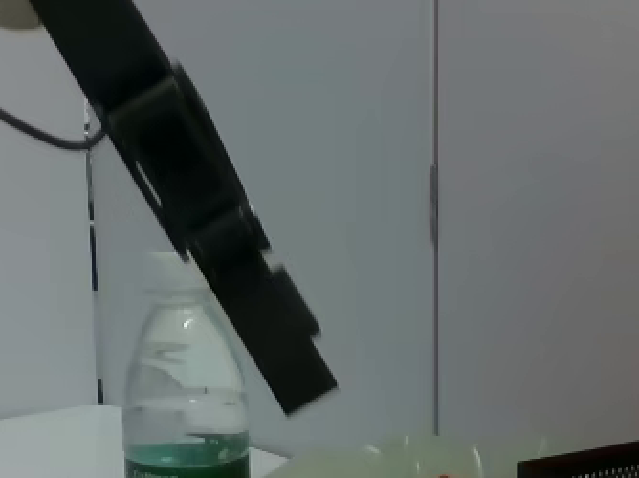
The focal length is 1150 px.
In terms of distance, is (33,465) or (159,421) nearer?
(159,421)

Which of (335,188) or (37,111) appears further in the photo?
(37,111)

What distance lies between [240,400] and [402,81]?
278mm

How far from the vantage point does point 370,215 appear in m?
0.765

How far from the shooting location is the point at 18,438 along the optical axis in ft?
2.988

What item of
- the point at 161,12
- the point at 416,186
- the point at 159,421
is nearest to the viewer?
the point at 159,421

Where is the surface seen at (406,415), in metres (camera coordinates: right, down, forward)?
(0.057, 0.116, 0.755)

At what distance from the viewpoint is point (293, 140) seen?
0.815 m

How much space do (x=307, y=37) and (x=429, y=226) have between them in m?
0.165

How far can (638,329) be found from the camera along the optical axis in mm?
620

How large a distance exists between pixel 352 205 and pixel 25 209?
13.51 inches

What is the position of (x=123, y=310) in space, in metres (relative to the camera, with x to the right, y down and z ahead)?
(-0.171, 0.062, 0.998)

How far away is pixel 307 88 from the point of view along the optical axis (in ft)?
2.626

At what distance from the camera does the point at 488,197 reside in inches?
27.16

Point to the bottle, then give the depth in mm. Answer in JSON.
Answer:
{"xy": [188, 469], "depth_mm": 515}

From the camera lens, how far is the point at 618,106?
0.620 metres

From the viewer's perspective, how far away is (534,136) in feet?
2.169

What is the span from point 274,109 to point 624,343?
1.031ft
